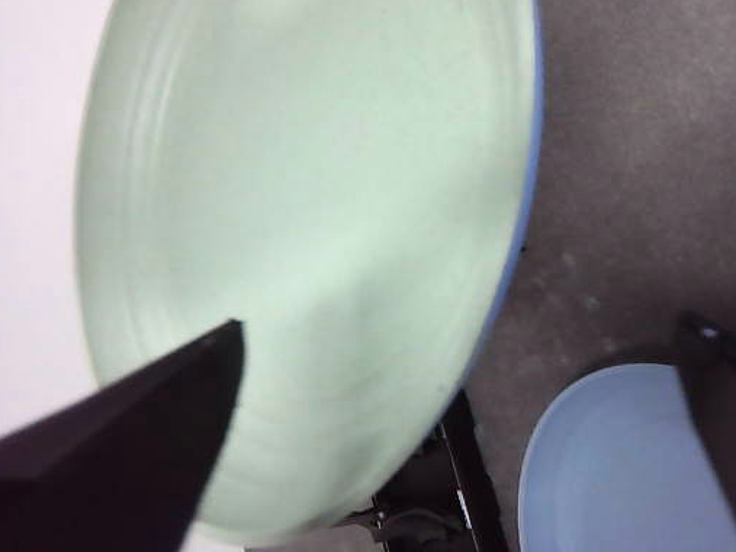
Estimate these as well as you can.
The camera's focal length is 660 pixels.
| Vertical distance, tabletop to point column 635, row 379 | 21 mm |
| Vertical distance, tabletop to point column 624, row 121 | 0 mm |
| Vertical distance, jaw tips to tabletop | 189 mm |
